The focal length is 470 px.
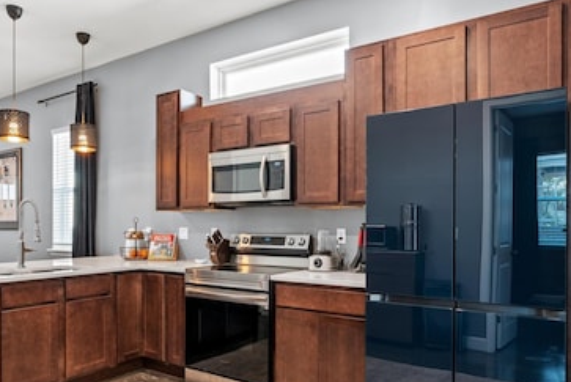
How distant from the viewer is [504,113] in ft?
7.83

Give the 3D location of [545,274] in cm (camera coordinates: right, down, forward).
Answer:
(117, 39, 227)

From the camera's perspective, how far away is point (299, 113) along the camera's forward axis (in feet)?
11.4

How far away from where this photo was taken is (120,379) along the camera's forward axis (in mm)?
3578

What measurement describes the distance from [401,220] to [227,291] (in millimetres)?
1342

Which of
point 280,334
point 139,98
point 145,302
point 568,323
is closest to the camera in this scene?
point 568,323

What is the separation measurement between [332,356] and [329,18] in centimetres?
251

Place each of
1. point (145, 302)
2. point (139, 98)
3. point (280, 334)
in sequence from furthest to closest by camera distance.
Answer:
point (139, 98) > point (145, 302) > point (280, 334)

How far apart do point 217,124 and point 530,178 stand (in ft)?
7.70

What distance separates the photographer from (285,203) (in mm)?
3538

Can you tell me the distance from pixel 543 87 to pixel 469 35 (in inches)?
20.0

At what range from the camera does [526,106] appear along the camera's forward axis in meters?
2.35

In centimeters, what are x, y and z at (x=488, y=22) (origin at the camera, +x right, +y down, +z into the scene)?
(109, -91, 279)

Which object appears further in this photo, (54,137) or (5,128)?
(54,137)

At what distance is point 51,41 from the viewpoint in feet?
14.8

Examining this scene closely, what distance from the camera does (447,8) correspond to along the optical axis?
3.33 m

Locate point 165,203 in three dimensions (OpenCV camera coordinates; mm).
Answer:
(-1082, 116, 4143)

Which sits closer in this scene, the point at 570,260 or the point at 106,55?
the point at 570,260

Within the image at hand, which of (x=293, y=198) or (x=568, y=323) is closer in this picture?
(x=568, y=323)

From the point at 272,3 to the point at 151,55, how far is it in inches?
59.2

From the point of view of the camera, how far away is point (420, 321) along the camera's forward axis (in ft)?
8.19

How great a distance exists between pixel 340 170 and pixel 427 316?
118cm

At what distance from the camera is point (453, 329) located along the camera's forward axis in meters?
2.41
